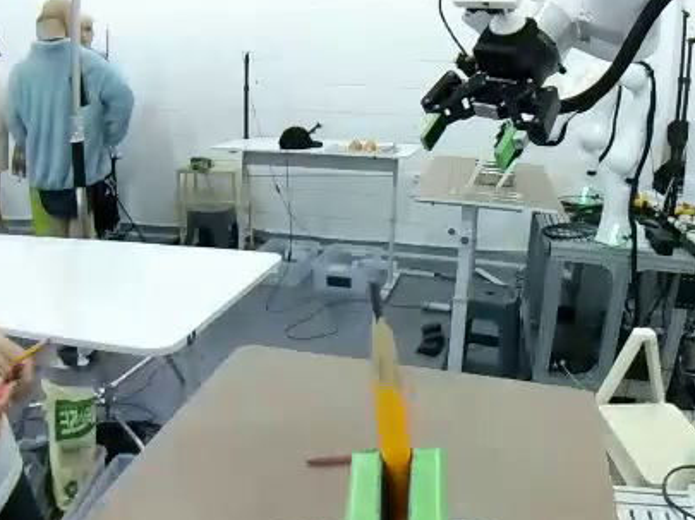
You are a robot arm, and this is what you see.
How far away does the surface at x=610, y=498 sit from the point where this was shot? about 0.67 m
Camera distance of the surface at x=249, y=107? about 4.38 m
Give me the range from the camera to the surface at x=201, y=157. about 4.37 m
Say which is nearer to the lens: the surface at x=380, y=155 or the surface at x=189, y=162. the surface at x=380, y=155
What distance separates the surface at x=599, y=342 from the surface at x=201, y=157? about 2.99 m
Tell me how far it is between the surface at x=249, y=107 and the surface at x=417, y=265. about 1.65 m
